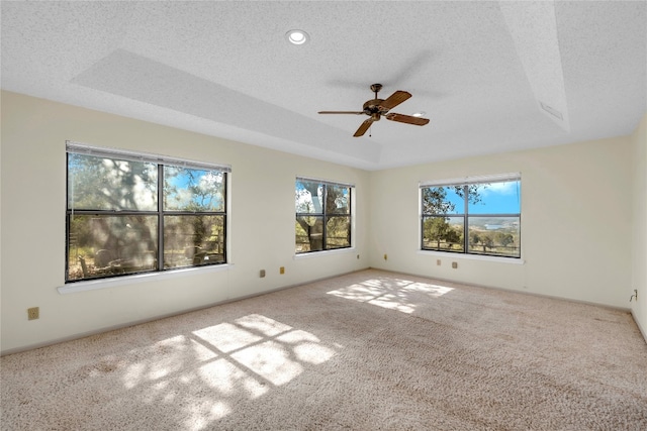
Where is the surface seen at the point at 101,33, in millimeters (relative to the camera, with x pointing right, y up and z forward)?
(-1499, 1229, 1943)

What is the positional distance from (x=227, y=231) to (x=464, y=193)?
418 centimetres

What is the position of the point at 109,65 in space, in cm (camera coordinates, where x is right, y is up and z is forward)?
(-184, 130, 248)

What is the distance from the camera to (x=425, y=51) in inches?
92.4

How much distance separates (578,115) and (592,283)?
2.41 m

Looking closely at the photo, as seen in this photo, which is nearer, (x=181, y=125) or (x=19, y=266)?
(x=19, y=266)

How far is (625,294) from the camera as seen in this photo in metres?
3.75

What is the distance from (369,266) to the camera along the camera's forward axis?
659 cm

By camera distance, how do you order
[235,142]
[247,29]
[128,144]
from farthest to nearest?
[235,142]
[128,144]
[247,29]

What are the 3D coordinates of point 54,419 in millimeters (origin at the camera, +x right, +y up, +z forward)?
(-1626, -1233, 1736)

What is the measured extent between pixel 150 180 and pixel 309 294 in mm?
2689

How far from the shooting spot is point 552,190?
4.25 metres

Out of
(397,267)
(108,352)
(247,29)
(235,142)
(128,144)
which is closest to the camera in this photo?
(247,29)

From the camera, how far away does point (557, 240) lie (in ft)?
13.8

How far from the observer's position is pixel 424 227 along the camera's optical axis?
19.0 ft

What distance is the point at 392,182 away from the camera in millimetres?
6148

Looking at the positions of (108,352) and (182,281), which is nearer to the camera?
(108,352)

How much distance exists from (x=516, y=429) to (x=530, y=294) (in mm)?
3485

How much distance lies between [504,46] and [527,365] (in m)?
2.58

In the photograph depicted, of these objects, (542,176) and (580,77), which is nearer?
(580,77)

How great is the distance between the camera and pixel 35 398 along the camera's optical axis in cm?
193

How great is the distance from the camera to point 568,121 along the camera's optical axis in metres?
3.25

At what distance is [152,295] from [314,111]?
3.00 meters
